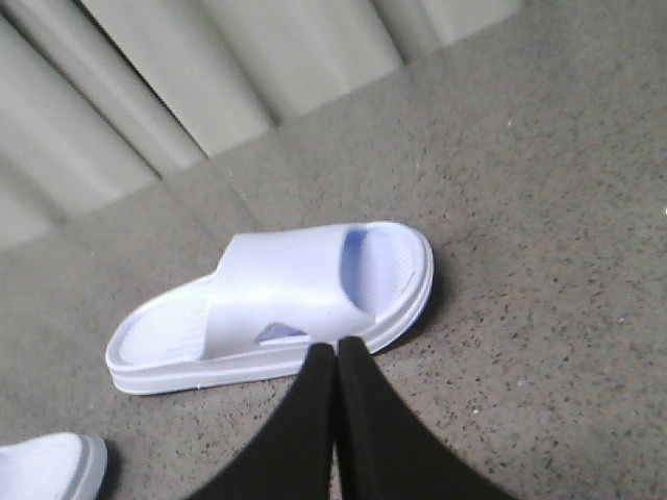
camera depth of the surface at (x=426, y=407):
243 mm
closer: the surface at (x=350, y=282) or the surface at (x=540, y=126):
The surface at (x=350, y=282)
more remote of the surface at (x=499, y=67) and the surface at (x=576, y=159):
The surface at (x=499, y=67)
